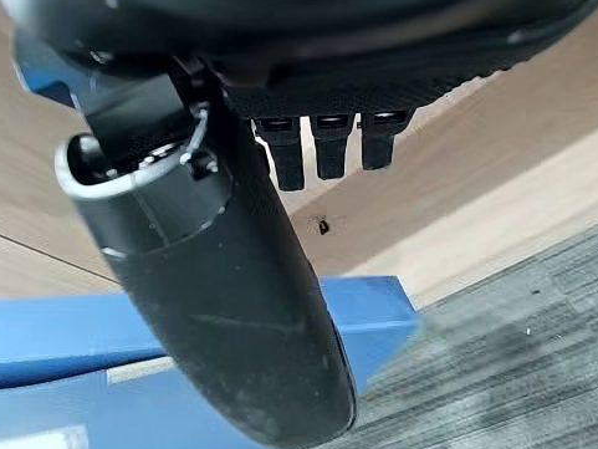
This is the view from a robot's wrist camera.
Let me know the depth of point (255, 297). 7.0 cm
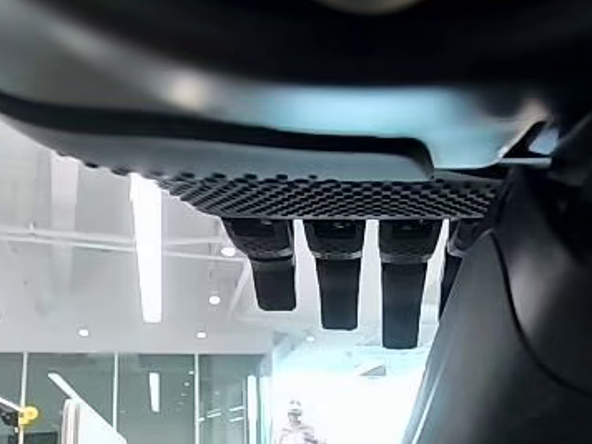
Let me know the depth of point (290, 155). 6.7 cm
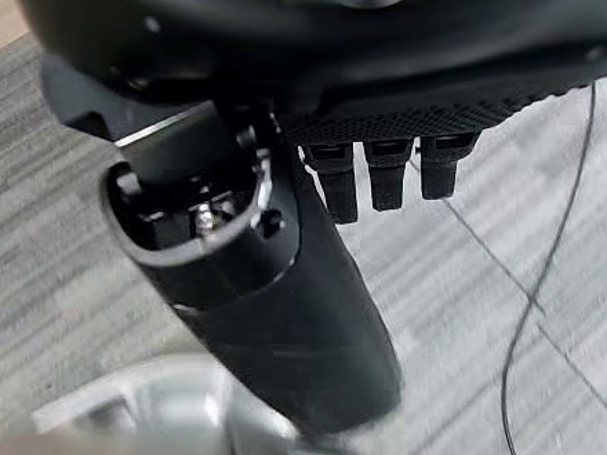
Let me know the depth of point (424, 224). 61.1 cm
